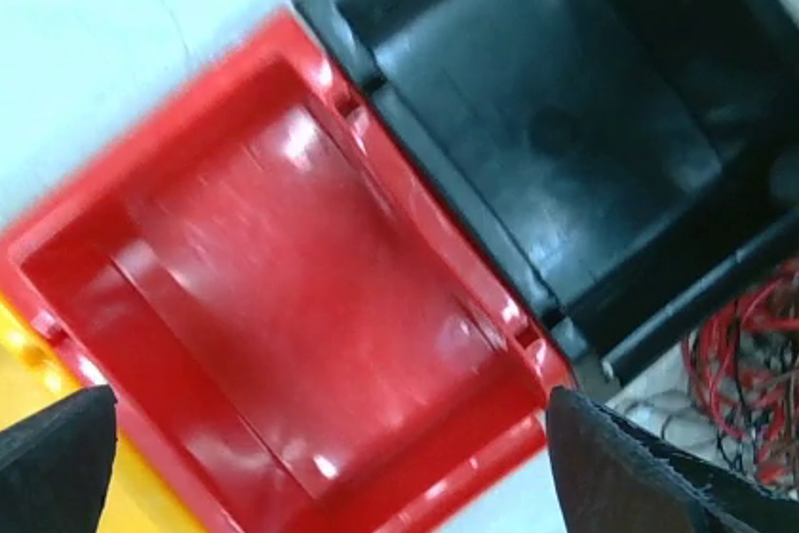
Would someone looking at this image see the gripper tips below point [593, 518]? no
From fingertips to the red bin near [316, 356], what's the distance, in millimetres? 158 mm
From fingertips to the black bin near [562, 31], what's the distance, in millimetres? 208 mm
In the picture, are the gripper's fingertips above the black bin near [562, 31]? no
